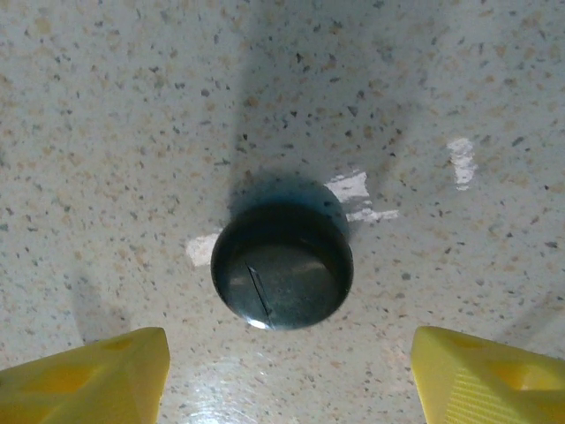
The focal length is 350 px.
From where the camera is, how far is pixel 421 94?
98 mm

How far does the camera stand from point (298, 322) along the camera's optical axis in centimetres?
12.0

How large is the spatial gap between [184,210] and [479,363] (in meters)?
0.100

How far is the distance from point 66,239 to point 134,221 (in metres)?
0.033

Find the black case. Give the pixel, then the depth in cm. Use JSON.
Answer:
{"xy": [282, 265], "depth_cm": 10.8}

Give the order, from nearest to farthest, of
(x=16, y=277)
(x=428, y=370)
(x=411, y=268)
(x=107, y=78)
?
(x=428, y=370) < (x=107, y=78) < (x=411, y=268) < (x=16, y=277)

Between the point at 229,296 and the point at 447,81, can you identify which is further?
the point at 229,296

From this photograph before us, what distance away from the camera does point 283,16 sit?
0.299ft

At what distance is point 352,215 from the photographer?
0.121 meters

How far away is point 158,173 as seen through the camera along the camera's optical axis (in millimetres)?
119

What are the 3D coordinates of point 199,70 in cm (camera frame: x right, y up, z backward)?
(-2.5, 4.2, -10.0)

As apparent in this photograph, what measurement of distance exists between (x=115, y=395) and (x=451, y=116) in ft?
0.360

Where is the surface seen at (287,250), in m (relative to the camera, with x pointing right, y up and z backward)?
(0.001, -0.011, -0.106)

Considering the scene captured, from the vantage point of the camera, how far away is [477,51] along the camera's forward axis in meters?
0.092

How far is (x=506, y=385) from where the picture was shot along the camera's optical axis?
0.199 feet

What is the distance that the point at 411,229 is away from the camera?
12.2 centimetres

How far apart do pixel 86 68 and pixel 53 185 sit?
0.154ft
